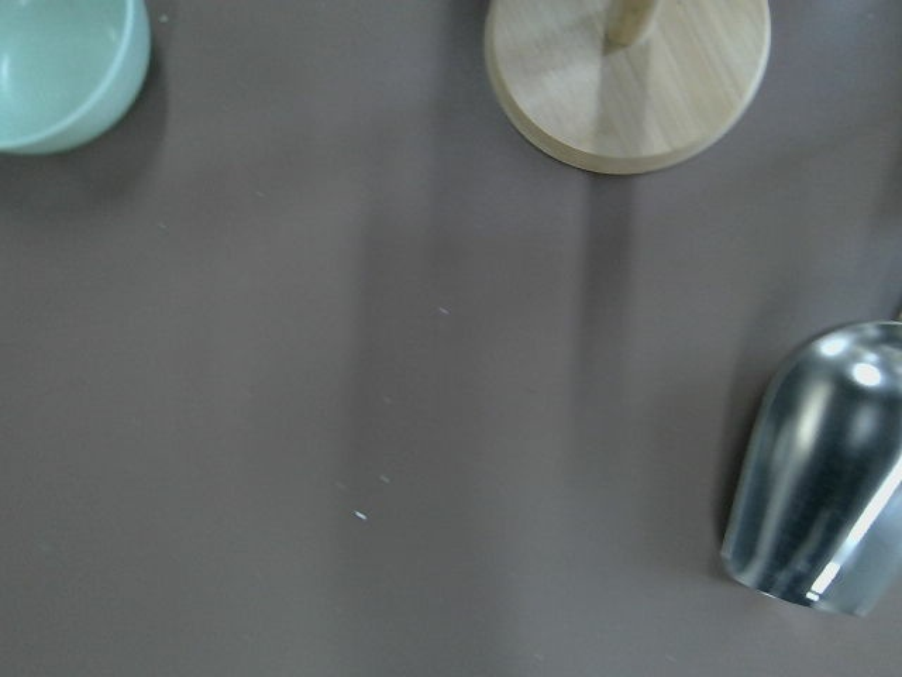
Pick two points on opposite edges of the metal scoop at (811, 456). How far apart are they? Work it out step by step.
Physical size ≈ 13.0 cm
Edge pixels: (811, 339), (811, 607)
Apparent size = 607 - 339 = 268 px
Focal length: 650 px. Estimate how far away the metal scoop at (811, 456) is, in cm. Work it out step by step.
Depth = focal length × physical size / apparent size = 650 × 13.0 / 268 = 31.5 cm
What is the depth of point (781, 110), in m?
0.34
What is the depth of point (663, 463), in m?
0.34
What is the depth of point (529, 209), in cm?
35.2
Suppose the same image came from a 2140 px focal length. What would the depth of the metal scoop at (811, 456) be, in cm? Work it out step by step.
Depth = focal length × physical size / apparent size = 2140 × 13.0 / 268 = 103.8 cm
